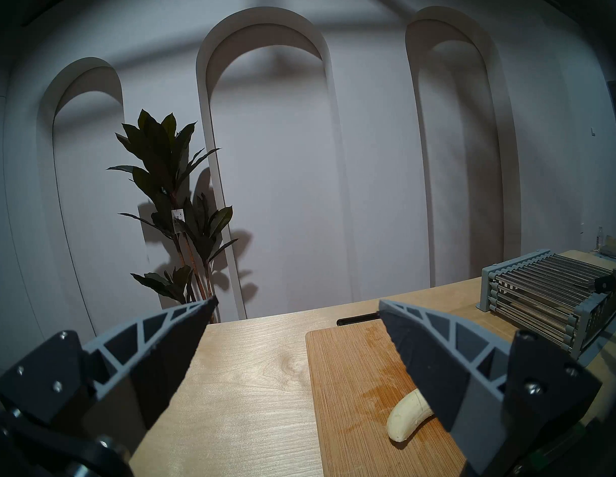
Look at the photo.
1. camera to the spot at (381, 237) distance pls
155.8 cm.
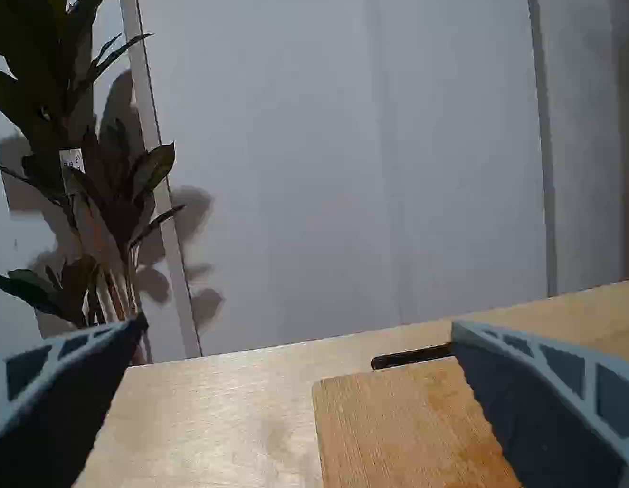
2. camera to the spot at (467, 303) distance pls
164.7 cm.
